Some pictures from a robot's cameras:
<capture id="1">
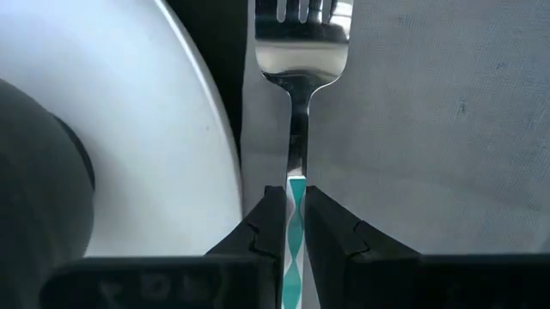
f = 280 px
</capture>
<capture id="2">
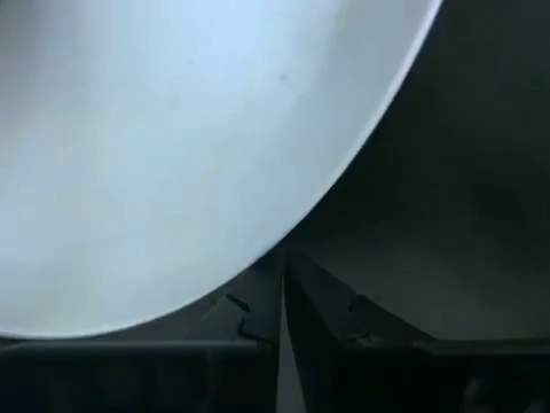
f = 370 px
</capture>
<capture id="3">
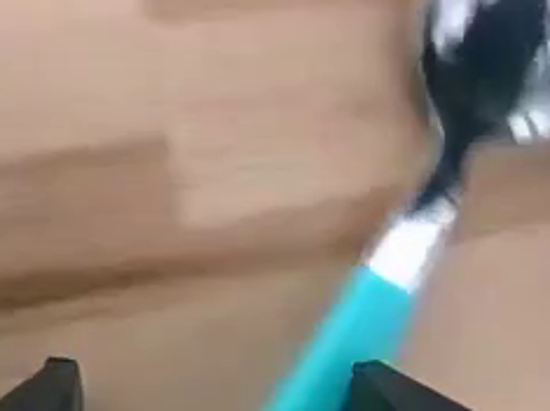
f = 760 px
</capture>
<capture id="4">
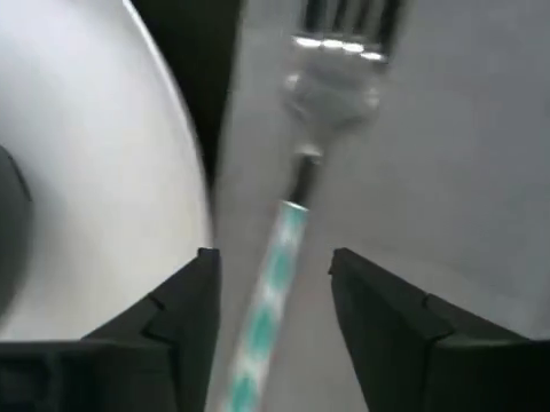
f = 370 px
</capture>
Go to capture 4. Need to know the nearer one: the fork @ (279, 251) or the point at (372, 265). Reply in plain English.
The point at (372, 265) is nearer the lens.
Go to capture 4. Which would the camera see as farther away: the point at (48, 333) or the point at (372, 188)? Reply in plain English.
I'd go with the point at (48, 333).
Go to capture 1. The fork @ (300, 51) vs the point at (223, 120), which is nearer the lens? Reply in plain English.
The fork @ (300, 51) is the nearer one.
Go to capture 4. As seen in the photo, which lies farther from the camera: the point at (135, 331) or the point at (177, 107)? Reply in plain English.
The more distant is the point at (177, 107).
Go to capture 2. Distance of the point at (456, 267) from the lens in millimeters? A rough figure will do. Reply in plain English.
114 millimetres or so.
